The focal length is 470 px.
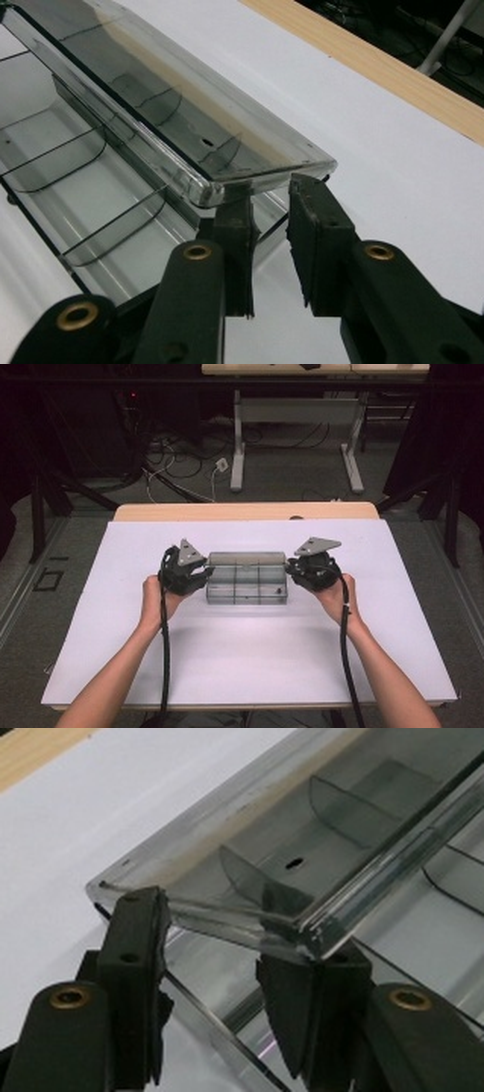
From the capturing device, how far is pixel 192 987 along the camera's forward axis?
0.19 metres

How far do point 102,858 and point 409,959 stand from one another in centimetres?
15.6

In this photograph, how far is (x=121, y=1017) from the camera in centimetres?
7.8

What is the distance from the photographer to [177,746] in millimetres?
294

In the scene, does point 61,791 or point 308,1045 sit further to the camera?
point 61,791

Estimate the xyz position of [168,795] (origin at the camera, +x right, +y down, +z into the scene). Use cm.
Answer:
(-4.3, -6.5, 26.7)

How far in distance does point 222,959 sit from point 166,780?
0.13 m

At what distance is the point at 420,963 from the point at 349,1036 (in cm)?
12.0

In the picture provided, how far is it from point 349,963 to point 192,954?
0.13 metres

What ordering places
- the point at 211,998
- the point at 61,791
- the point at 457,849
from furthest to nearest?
the point at 61,791 → the point at 457,849 → the point at 211,998

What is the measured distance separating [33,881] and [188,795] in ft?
0.32

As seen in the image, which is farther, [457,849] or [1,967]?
[457,849]

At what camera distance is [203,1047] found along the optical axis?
0.588 ft

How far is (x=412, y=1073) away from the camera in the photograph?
6.3cm

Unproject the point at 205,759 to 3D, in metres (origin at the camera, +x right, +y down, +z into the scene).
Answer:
(-0.023, -0.091, 0.284)

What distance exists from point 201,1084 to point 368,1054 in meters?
0.11

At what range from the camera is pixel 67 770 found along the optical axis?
0.951 ft

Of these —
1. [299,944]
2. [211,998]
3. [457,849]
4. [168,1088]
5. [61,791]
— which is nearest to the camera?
[299,944]

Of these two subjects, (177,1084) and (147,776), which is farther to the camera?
(147,776)

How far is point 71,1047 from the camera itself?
6.1 centimetres

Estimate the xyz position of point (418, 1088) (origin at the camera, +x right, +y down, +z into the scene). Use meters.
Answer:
(0.022, 0.022, 0.061)

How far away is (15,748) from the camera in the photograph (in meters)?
0.35

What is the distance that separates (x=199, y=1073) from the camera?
0.17m
